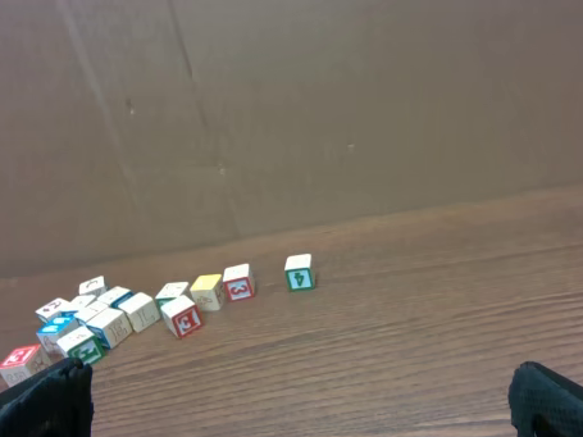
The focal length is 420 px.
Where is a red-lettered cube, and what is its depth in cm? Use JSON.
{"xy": [180, 312], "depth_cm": 43.8}
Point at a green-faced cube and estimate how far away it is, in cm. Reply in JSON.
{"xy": [299, 262], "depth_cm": 48.3}
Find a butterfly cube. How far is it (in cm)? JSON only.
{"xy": [26, 360], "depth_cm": 41.0}
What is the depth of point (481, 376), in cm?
32.0
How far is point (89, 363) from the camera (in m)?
0.433
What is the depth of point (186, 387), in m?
0.374
